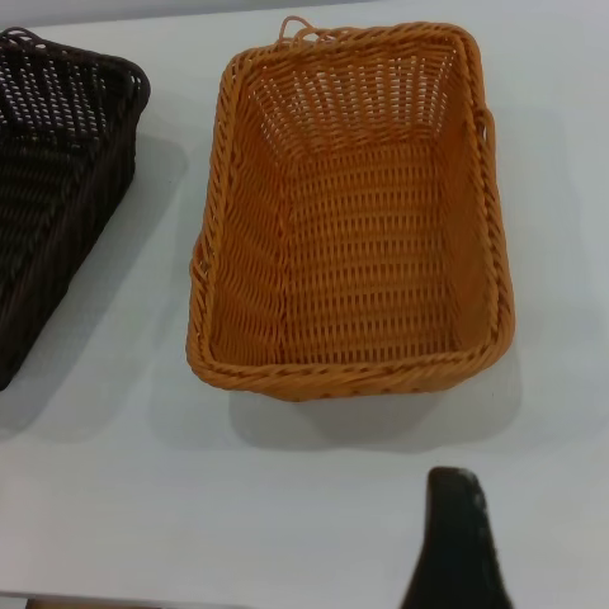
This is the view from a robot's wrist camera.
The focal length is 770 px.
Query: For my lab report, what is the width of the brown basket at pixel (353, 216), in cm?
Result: Approximately 19.0 centimeters.
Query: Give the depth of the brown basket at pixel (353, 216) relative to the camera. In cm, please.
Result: Maybe 57.9 centimeters.
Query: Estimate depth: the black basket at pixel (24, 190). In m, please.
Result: Maybe 0.641 meters.
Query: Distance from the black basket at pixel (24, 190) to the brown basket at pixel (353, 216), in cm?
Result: I get 27.8 centimeters.
